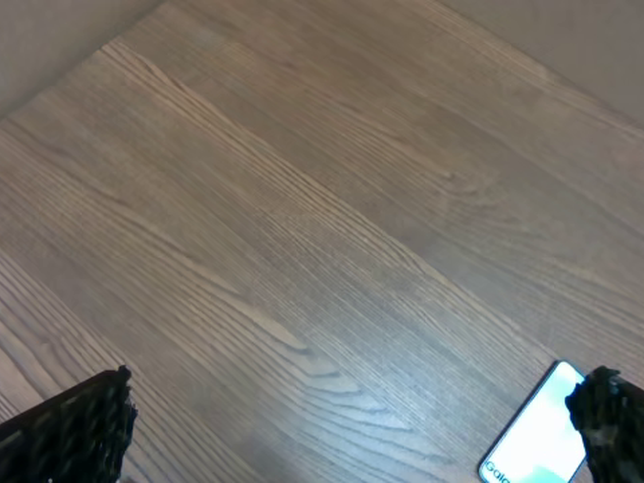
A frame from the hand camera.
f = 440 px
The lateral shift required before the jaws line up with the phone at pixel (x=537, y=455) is 0.201 metres right.
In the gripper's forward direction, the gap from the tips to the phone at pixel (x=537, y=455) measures 0.231 metres.
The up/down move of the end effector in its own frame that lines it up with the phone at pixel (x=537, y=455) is 0.318 metres down.
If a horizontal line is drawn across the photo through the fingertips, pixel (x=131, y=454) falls below it.
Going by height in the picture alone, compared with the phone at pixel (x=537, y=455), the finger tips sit higher.
